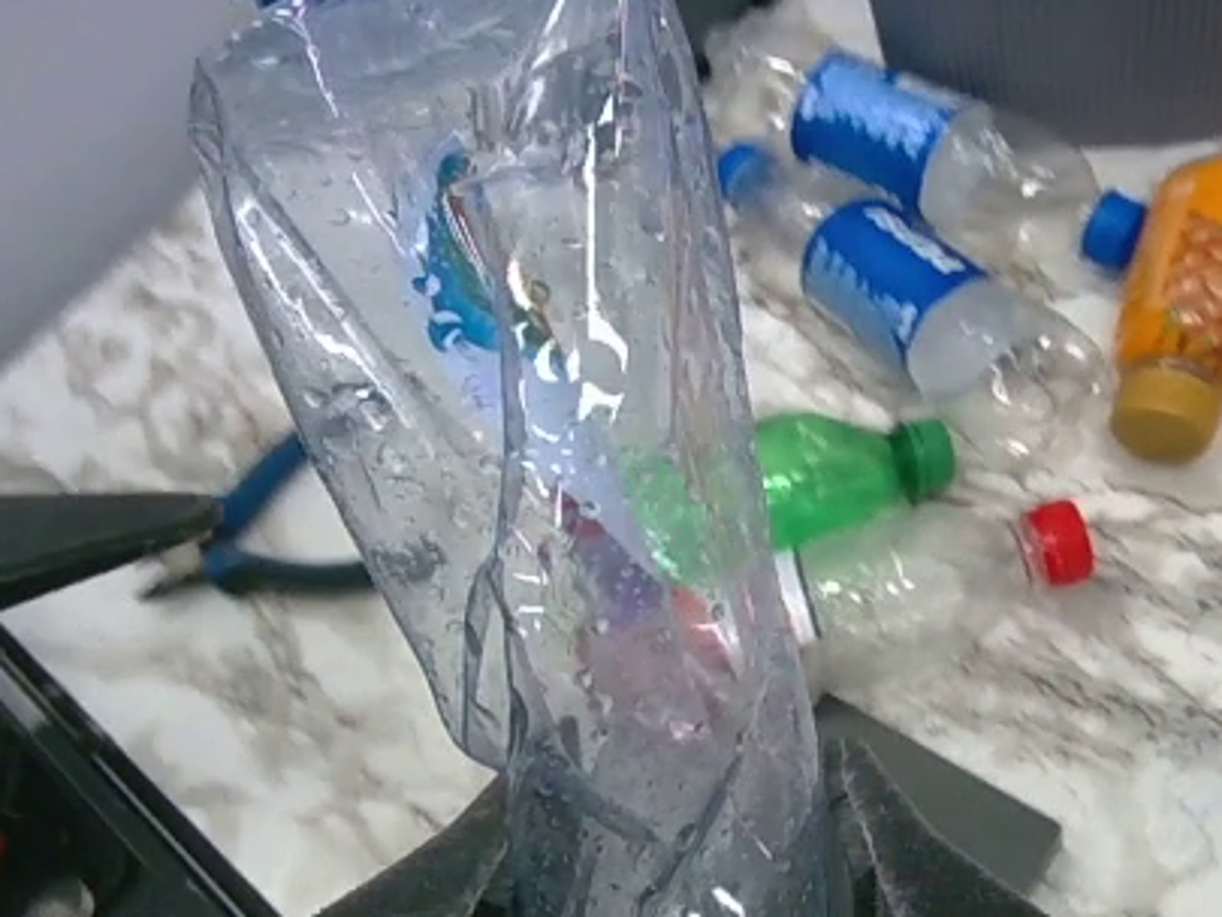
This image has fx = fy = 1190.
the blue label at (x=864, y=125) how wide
Around 4.6 cm, I'd say.
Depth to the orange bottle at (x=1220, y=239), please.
The depth is 44.4 cm.
